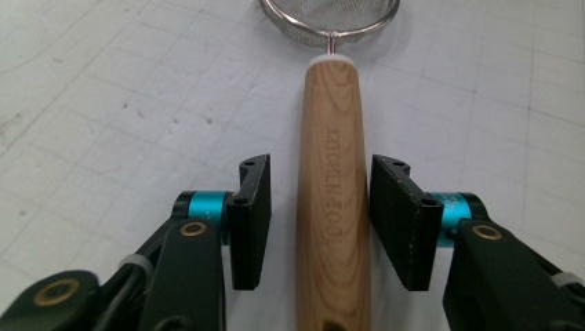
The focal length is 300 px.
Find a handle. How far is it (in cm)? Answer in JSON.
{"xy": [331, 207], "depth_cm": 9.1}
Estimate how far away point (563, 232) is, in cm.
10.7
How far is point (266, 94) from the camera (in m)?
0.136
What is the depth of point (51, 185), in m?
0.114
